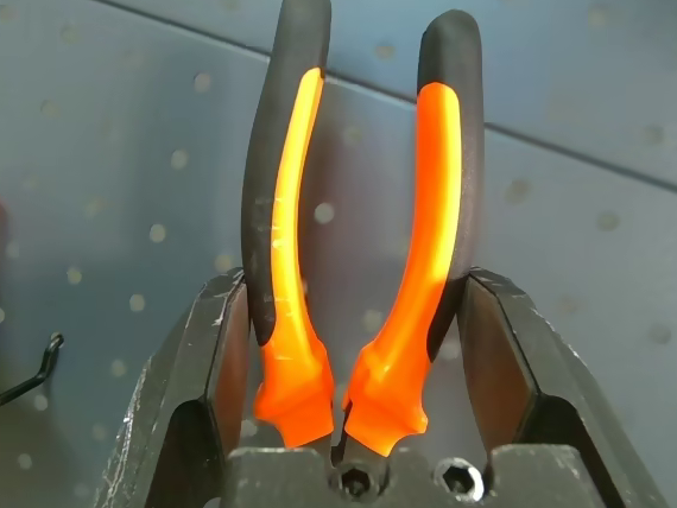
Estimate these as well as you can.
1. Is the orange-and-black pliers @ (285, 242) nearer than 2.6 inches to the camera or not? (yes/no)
No.
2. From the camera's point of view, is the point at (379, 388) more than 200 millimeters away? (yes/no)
No.
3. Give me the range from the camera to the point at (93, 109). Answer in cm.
14.9 centimeters.
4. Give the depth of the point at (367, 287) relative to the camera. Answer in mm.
139 millimeters.
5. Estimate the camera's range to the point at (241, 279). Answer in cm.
11.9 centimeters.
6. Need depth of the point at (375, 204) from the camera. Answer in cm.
13.7 centimeters.
